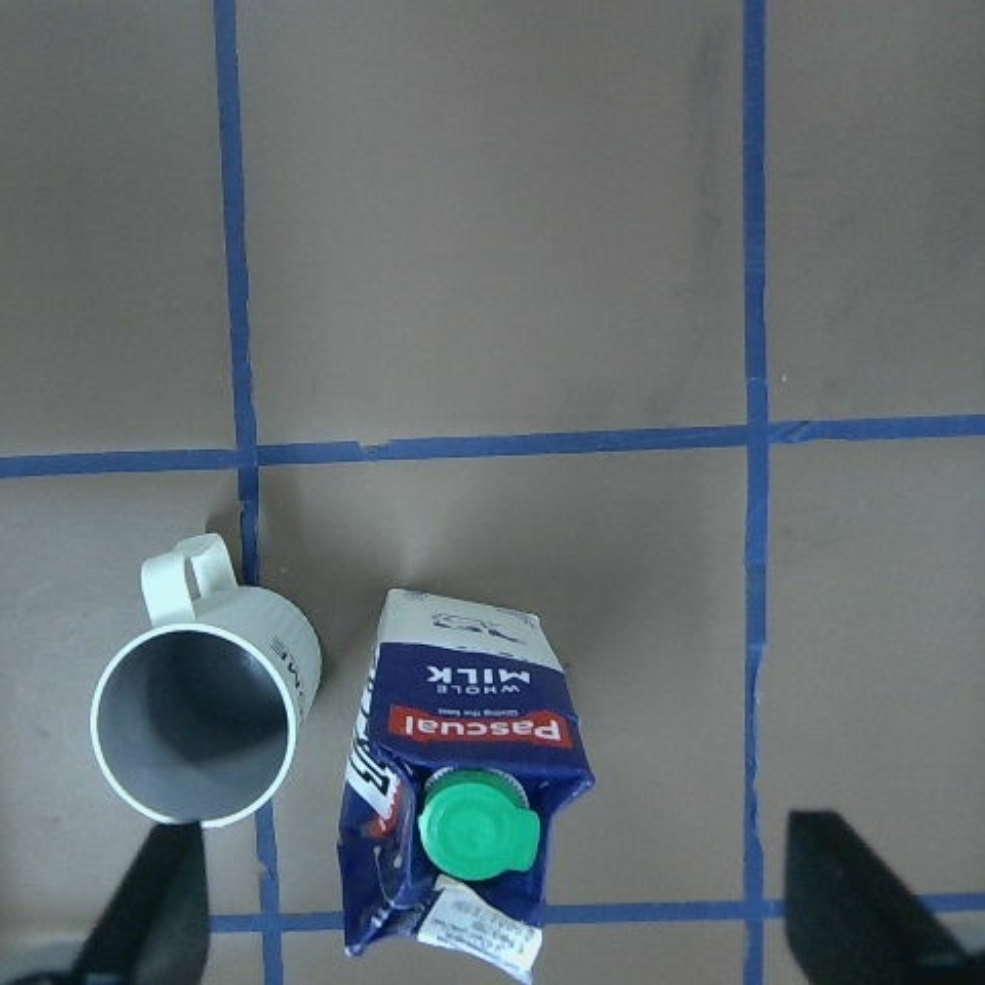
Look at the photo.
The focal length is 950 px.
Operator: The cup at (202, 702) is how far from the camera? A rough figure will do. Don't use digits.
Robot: Forty-seven centimetres
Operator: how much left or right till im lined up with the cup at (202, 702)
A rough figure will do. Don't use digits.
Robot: Left: twelve centimetres
